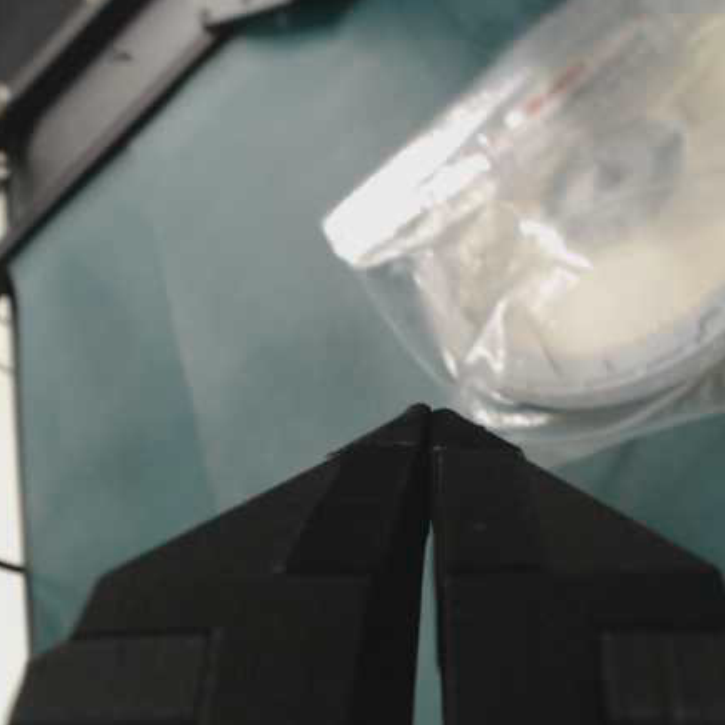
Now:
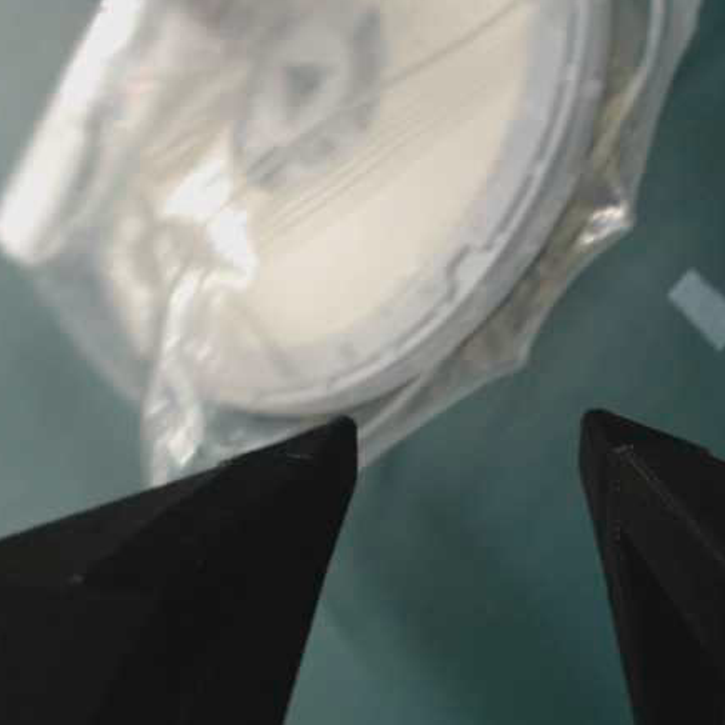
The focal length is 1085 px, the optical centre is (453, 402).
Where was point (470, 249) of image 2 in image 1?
[720, 310]
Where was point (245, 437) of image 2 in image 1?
[507, 419]
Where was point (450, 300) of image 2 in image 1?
[696, 343]
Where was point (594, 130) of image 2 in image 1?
out of view
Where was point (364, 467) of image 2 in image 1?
[598, 455]
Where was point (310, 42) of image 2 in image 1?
[625, 147]
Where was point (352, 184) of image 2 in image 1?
[635, 253]
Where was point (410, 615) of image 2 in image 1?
hidden
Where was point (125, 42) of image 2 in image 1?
[474, 120]
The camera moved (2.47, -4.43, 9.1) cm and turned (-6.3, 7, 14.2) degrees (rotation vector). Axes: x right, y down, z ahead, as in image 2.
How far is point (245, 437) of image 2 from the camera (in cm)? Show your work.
In image 1: (507, 419)
Lens distortion: small
Corrected for the turn = (507, 419) rotated by (6.3, -7, -14.2) degrees = (363, 303)
Parallax in y = 303 - 437 = -134 px
Pixels from centre = 303 - 402 = -99 px
Depth = (focal length × move down - pixels from centre × move ahead) / parallax = (1085 × (-4.43) - (-99) × 9.1) / (-134) = (-4806.55 - (-900.9)) / (-134) = -3905.65 / (-134) = 29.1 cm
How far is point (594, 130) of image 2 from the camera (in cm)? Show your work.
In image 1: out of view, so can't triangulate
Estimated depth ≈ 24.6 cm
